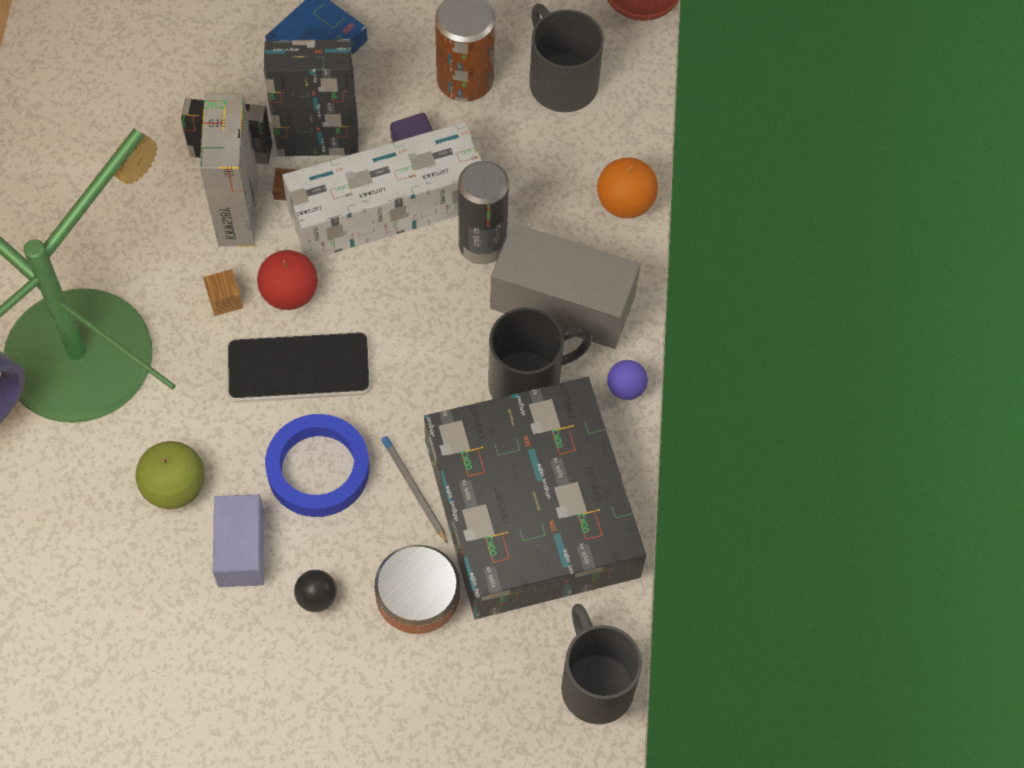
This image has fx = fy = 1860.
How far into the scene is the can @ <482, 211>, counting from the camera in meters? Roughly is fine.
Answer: 1.9 meters
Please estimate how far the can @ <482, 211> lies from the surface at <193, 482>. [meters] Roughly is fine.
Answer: 0.4 meters
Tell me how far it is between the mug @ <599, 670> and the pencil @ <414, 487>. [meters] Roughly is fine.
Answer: 0.3 meters
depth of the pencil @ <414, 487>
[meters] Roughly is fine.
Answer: 1.9 meters
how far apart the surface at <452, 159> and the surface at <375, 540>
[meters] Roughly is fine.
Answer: 0.4 meters
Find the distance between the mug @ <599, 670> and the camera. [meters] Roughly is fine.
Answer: 1.8 meters
